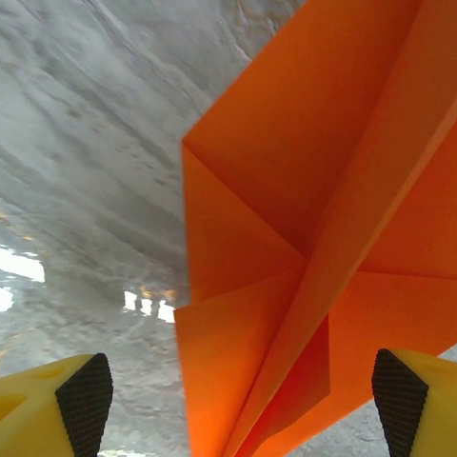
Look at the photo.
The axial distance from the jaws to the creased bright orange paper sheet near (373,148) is 23 mm.
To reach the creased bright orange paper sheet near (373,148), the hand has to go right.
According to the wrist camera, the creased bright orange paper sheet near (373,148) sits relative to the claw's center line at 51 mm up.
